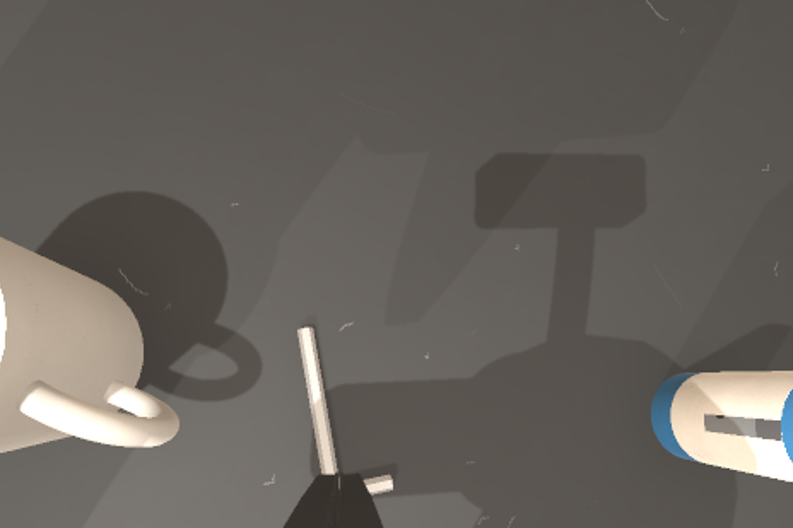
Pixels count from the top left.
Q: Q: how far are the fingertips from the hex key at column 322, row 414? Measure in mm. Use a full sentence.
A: The hex key at column 322, row 414 sits 61 mm from the gripper's fingertips.
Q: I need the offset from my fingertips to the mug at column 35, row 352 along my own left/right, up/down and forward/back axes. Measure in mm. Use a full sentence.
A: Expressed in the hand's own frame, the displacement to the mug at column 35, row 352 is 86 mm to the left, 56 mm up and 24 mm back.
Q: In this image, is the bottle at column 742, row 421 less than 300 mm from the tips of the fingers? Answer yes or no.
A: yes
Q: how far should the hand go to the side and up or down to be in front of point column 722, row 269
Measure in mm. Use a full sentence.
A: The horizontal and vertical correction to target point column 722, row 269 is 217 mm to the right and 69 mm up.
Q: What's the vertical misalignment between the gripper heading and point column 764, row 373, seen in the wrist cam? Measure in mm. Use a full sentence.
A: In the wrist camera image, the vertical offset of point column 764, row 373 from the gripper's pointing line is 28 mm up.
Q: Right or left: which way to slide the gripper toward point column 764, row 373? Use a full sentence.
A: To bring the tool in line with point column 764, row 373, nudge it right.
